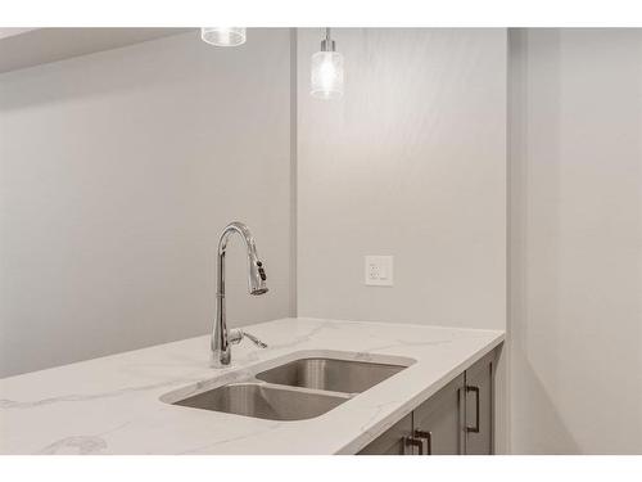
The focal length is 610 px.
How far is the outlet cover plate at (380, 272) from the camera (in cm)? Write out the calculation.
Endpoints: (378, 255), (378, 286)
True span ≈ 10.9 cm
Span in pixels = 286 - 255 = 31 px
Depth = focal length · true span / span in pixels = 610 · 10.9 / 31 = 214.5 cm
